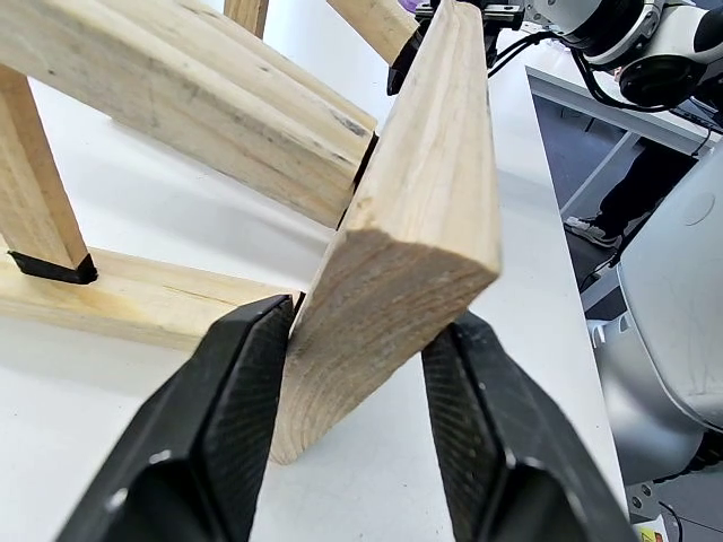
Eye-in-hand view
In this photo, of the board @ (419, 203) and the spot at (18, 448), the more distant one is the spot at (18, 448).
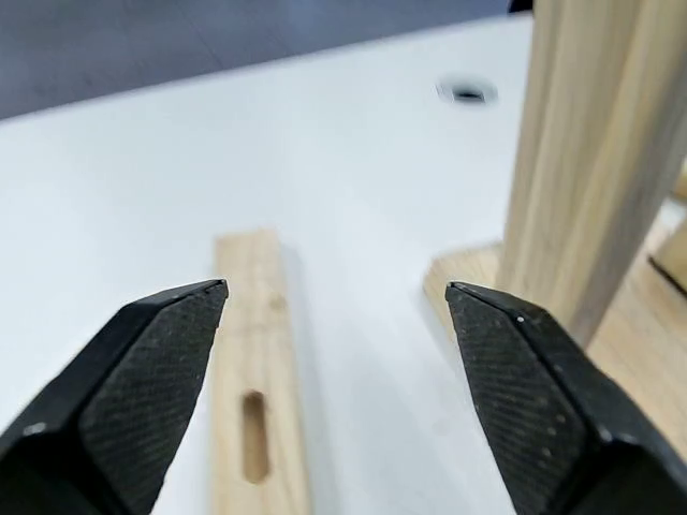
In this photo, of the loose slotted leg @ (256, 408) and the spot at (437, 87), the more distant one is the spot at (437, 87).
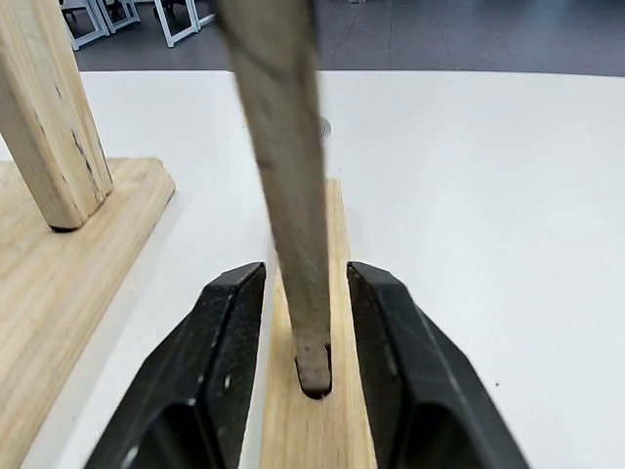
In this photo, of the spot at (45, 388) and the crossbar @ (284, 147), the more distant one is the spot at (45, 388).
